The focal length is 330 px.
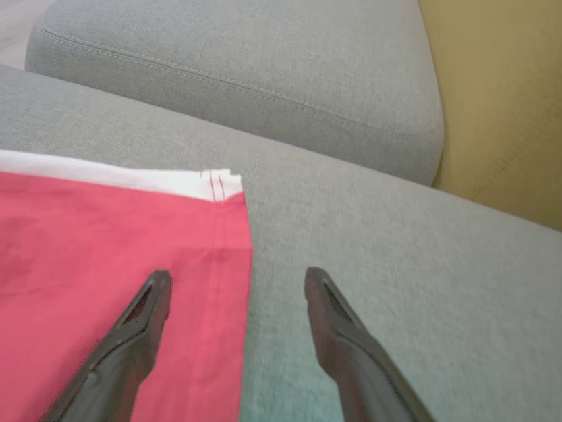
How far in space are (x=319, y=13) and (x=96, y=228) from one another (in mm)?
495

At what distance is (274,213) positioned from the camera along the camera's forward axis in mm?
206

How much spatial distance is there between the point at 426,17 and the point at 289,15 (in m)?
0.25

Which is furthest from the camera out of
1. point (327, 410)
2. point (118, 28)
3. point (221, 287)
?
point (118, 28)

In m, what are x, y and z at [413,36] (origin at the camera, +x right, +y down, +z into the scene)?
(0.192, -0.256, 0.551)

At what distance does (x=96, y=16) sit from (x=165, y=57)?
113 mm

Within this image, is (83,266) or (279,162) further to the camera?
(279,162)

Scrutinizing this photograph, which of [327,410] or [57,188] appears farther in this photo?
[57,188]

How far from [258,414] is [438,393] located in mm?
79

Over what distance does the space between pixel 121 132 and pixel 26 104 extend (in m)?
0.08

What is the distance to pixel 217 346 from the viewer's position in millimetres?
132

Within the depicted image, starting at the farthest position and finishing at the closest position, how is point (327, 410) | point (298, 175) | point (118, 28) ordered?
point (118, 28) > point (298, 175) > point (327, 410)

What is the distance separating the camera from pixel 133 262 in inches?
5.83

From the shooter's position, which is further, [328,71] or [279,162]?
[328,71]

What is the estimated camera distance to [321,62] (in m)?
0.43

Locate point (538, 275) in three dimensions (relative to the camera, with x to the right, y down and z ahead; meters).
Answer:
(0.153, 0.039, 0.215)

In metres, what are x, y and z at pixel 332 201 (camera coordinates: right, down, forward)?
(0.033, -0.006, 0.228)

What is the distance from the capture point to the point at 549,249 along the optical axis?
239mm

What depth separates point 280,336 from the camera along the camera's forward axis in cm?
14.7

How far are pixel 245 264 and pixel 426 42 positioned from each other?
0.53m

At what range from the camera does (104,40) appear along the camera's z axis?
378 millimetres

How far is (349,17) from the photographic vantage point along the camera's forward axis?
1.778 feet

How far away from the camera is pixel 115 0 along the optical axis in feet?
1.39
